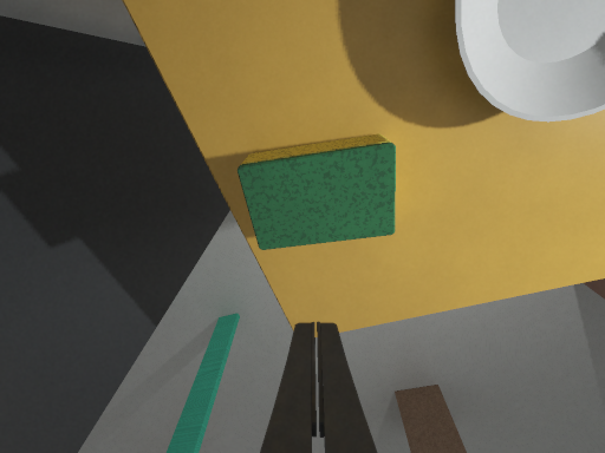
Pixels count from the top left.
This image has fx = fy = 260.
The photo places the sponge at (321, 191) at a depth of 18 cm.
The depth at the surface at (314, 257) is 25 cm.
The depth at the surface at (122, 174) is 46 cm.
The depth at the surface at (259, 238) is 20 cm.
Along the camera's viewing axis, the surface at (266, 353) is 176 cm out.
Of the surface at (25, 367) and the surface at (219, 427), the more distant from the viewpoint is the surface at (219, 427).
